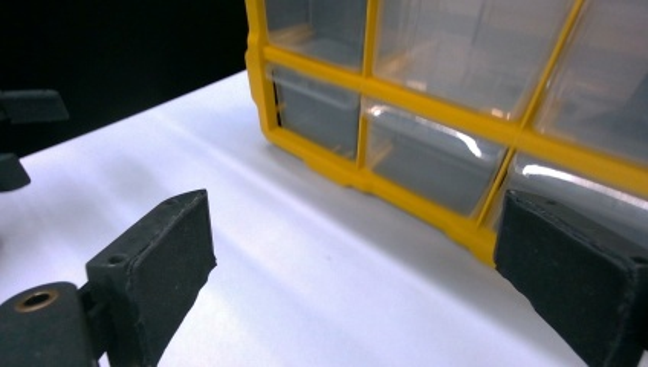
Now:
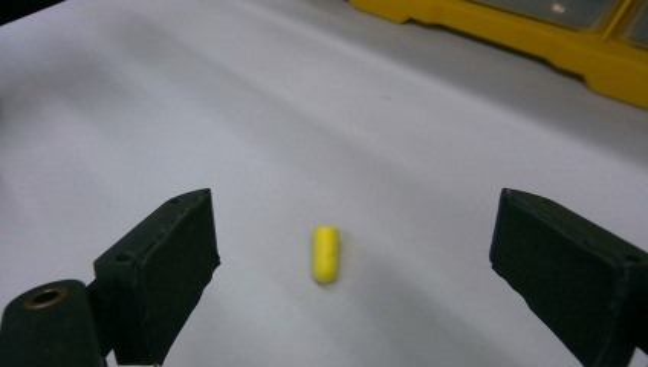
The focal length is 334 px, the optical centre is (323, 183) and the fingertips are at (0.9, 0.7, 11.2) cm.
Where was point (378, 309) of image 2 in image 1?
out of view
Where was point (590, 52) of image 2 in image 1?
[471, 237]
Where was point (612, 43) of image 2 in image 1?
[483, 230]
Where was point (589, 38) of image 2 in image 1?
[468, 224]
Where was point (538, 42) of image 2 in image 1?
[437, 220]
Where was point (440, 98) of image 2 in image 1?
[368, 261]
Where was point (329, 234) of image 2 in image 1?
out of view
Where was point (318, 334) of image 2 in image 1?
out of view
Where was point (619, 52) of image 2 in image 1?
[487, 238]
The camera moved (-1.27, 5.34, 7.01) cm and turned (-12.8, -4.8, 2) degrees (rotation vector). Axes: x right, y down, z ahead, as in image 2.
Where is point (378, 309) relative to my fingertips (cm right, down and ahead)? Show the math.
Match in image 1: out of view, so can't triangulate
Estimated depth ≈ 14.0 cm
Right of the camera = (x − centre x) × depth ÷ focal length = (378 − 323) × 14.0 ÷ 334 = 2.3 cm
Down from the camera = (y − centre y) × depth ÷ focal length = (309 − 183) × 14.0 ÷ 334 = 5.3 cm
From the fingertips = (right, down, depth) − fingertips = (2.3, 5.3, 14.0) − (0.9, 0.7, 11.2) = (1.4, 4.6, 2.8) cm
If I closed now, would that point be between the fingertips? no
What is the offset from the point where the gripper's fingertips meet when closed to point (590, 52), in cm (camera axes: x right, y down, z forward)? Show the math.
Match in image 1: (471, 237)
Lens distortion: small
With the camera's turn undone = (471, 237) rotated by (12.8, 4.8, -2) degrees = (505, 157)
Shift in y = 157 − 52 = 105 px
Pixels from centre = 157 − 183 = -26 px
Depth = (focal length × move down − pixels from centre × move ahead) ÷ shift = (334 × 5.34 − (-26) × 7.01) ÷ 105 = (1783.56 − (-182.26)) ÷ 105 = 1965.82 ÷ 105 = 18.7 cm
Right of the camera ≈ 15.2 cm
Down from the camera ≈ -7.4 cm
From the fingertips = (right, down, depth) − fingertips = (15.2, -7.4, 18.7) − (0.9, 0.7, 11.2) = (14.3, -8.1, 7.5) cm
If I closed now, would that point be between the fingertips? no
